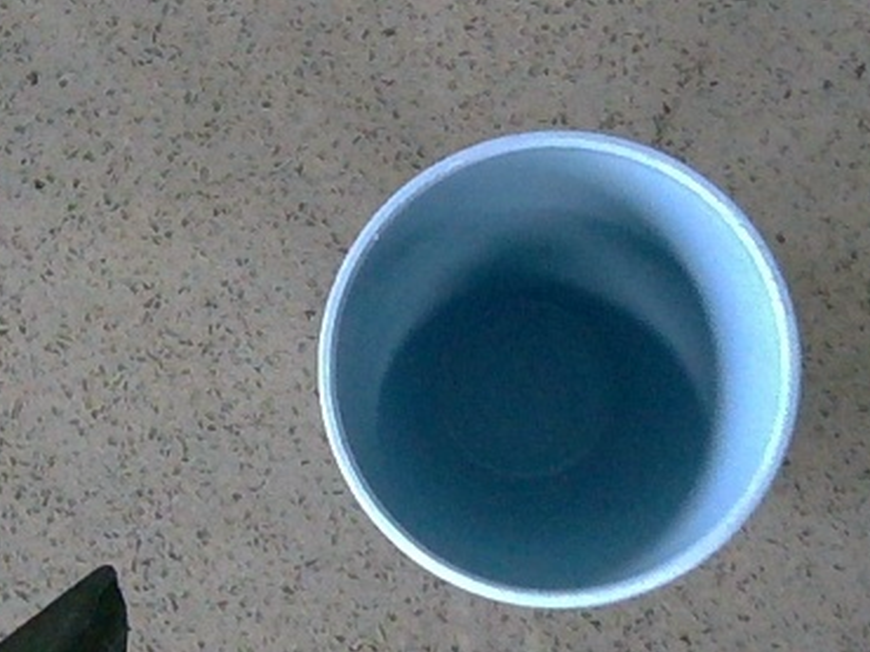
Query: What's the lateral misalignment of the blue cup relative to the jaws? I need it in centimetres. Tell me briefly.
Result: 3.1 cm to the right.
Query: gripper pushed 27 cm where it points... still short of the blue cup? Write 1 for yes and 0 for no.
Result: 0
